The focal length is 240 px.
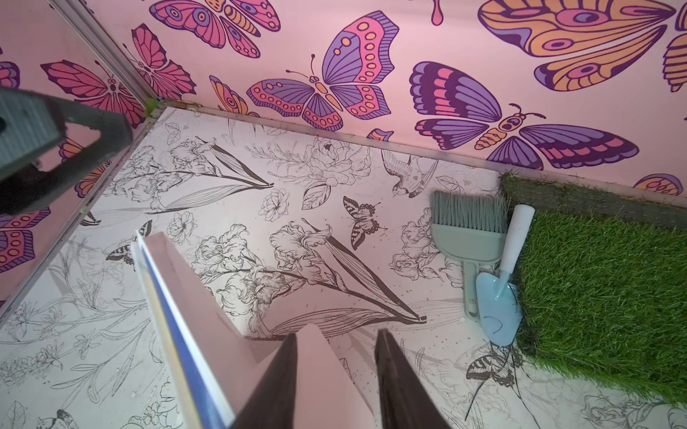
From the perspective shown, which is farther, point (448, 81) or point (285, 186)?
point (285, 186)

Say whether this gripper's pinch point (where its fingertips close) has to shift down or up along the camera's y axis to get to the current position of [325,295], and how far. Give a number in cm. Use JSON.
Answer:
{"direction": "down", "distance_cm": 7.4}

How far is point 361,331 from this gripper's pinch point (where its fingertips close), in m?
0.287

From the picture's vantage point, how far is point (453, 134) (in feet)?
1.511

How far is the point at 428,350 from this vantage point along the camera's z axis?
33.9cm

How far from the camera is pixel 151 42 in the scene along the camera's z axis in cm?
48.6

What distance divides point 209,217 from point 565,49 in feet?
1.927

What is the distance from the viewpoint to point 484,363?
1.078ft

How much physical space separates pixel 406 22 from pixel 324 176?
257mm

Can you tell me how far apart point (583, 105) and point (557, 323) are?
0.295m

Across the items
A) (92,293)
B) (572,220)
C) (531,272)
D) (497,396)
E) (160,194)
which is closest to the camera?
(497,396)

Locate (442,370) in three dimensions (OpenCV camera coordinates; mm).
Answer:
(143, 203, 328)

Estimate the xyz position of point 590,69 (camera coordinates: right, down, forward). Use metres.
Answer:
(0.335, -0.174, 0.319)

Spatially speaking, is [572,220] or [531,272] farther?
[572,220]

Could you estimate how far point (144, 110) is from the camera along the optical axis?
0.619 meters

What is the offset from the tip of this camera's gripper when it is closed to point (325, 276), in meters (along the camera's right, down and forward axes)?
(-0.020, 0.050, 0.296)

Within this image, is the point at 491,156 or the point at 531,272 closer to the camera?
the point at 531,272

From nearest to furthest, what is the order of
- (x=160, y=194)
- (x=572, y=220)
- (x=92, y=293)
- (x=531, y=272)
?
(x=531, y=272)
(x=572, y=220)
(x=92, y=293)
(x=160, y=194)

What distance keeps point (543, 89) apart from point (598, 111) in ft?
0.296

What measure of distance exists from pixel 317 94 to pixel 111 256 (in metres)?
0.467

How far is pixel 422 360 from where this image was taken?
0.335 m

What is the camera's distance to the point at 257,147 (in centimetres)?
51.5

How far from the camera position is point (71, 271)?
42.6cm

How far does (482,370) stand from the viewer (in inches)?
12.82

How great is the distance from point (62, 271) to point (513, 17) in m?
0.785

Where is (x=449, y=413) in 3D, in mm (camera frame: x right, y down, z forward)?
(144, 243, 309)

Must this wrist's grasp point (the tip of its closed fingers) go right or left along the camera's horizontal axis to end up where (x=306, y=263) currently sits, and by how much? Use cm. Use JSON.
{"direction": "left", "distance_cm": 5.2}
